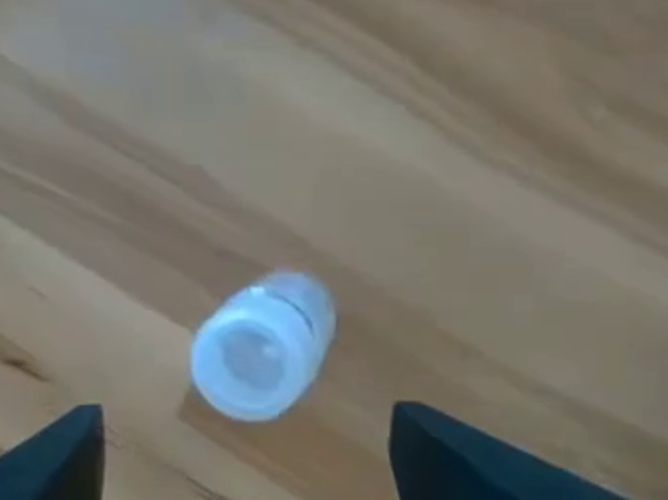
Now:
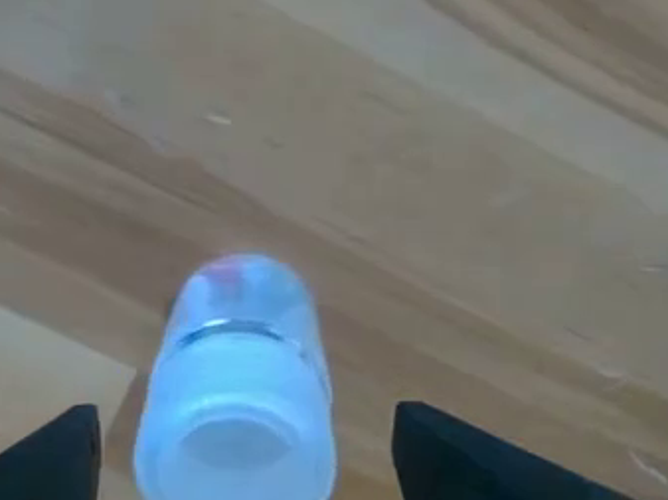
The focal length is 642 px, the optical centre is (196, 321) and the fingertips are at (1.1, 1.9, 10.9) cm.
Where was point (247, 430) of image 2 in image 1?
[254, 333]
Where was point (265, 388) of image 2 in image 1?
[272, 314]
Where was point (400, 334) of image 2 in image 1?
[395, 339]
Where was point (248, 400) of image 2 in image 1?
[259, 318]
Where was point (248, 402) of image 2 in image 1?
[258, 319]
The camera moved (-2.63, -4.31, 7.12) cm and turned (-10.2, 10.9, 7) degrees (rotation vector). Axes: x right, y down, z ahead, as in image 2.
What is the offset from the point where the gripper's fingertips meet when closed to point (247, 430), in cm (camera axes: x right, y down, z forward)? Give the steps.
Match in image 1: (254, 333)
Lens distortion: small
With the camera's turn undone = (254, 333) rotated by (10.2, -10.9, -7) degrees = (125, 218)
Parallax in y = 218 − 430 = -212 px
Pixels from centre = 218 − 321 = -103 px
Depth = (focal length × move down − pixels from centre × move ahead) ÷ parallax = (642 × (-4.31) − (-103) × 7.12) ÷ (-212) = (-2767.02 − (-733.36)) ÷ (-212) = -2033.66 ÷ (-212) = 9.6 cm
Right of the camera = (x − centre x) × depth ÷ focal length = (247 − 196) × 9.6 ÷ 642 = 0.8 cm
Down from the camera = (y − centre y) × depth ÷ focal length = (430 − 321) × 9.6 ÷ 642 = 1.6 cm
From the fingertips = (right, down, depth) − fingertips = (0.8, 1.6, 9.6) − (1.1, 1.9, 10.9) = (-0.3, -0.3, -1.3) cm
If I closed now, would that point be between the fingertips? yes
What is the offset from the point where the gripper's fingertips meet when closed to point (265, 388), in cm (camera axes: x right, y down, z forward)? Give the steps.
Match in image 1: (272, 314)
Lens distortion: small
With the camera's turn undone = (272, 314) rotated by (10.2, -10.9, -7) degrees = (141, 197)
Parallax in y = 197 − 388 = -191 px
Pixels from centre = 197 − 321 = -124 px
Depth = (focal length × move down − pixels from centre × move ahead) ÷ parallax = (642 × (-4.31) − (-124) × 7.12) ÷ (-191) = (-2767.02 − (-882.88)) ÷ (-191) = -1884.14 ÷ (-191) = 9.9 cm
Right of the camera = (x − centre x) × depth ÷ focal length = (265 − 196) × 9.9 ÷ 642 = 1.1 cm
Down from the camera = (y − centre y) × depth ÷ focal length = (388 − 321) × 9.9 ÷ 642 = 1.0 cm
From the fingertips = (right, down, depth) − fingertips = (1.1, 1.0, 9.9) − (1.1, 1.9, 10.9) = (0.0, -0.9, -1.0) cm
If I closed now, would that point be between the fingertips? maybe
